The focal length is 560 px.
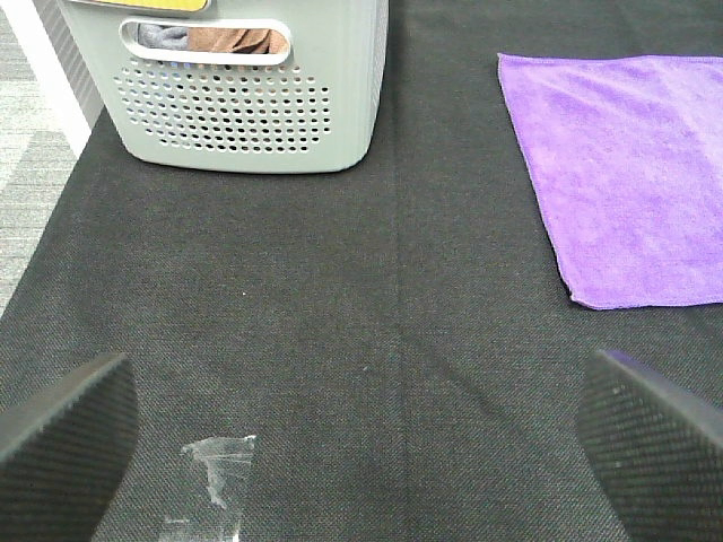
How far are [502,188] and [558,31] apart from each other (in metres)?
0.282

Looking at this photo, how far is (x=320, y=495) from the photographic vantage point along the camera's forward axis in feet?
1.101

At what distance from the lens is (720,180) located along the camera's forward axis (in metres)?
0.508

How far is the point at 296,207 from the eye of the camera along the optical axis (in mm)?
483

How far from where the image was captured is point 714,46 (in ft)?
2.122

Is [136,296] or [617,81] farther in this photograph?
[617,81]

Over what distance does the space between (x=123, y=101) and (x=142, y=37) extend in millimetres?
63

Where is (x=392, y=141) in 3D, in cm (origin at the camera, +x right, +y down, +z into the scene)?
(3.2, -10.1, 53.8)

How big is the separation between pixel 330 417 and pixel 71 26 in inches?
12.65

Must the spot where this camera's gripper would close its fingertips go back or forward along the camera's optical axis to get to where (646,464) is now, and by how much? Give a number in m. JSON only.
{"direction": "back", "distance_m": 0.022}

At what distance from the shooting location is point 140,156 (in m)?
0.492

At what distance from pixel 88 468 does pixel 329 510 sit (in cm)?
25.9

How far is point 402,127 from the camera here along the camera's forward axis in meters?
0.552

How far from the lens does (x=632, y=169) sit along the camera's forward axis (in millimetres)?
515

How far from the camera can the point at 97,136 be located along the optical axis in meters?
0.538

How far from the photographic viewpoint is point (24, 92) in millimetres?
1600

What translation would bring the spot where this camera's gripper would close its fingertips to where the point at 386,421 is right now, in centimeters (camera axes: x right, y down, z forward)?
(1.8, 8.3, 24.3)

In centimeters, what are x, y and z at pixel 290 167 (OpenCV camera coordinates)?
(-6.1, -7.0, 49.5)

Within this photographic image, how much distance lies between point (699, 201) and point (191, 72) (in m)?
0.437

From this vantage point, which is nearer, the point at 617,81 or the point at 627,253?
the point at 627,253

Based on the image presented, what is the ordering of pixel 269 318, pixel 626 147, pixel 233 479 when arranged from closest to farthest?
pixel 233 479
pixel 269 318
pixel 626 147

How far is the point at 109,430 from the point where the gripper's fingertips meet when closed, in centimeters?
5.0

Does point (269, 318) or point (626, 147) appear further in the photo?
point (626, 147)

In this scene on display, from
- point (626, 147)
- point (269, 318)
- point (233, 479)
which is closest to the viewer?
point (233, 479)

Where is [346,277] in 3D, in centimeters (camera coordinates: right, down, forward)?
(-1.0, 2.4, 43.6)

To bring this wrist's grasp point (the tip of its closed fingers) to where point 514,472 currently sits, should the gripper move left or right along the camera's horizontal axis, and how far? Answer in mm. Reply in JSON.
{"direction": "right", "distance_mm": 95}

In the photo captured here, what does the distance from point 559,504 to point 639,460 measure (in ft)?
0.883
